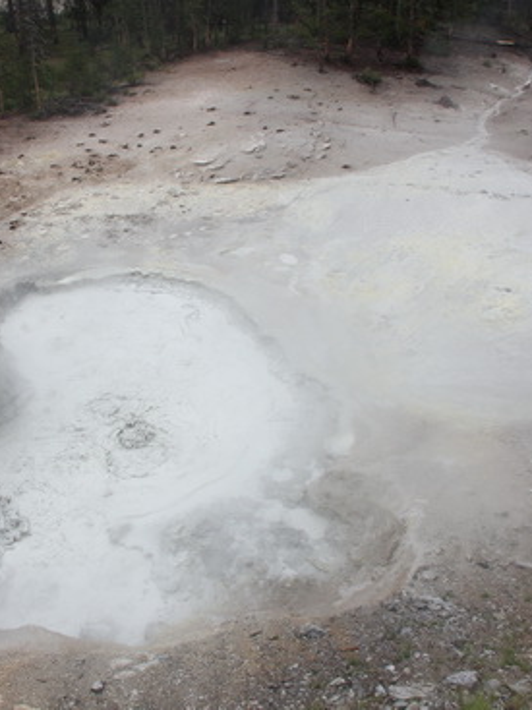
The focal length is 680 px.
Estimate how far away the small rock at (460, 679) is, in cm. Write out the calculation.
Endpoints: (445, 678), (478, 678)
Physical size ≈ 33.5 cm
Apparent size = 478 − 445 = 33 px
Depth = focal length × physical size ÷ apparent size = 680 × 33.5 ÷ 33 = 690.3 cm
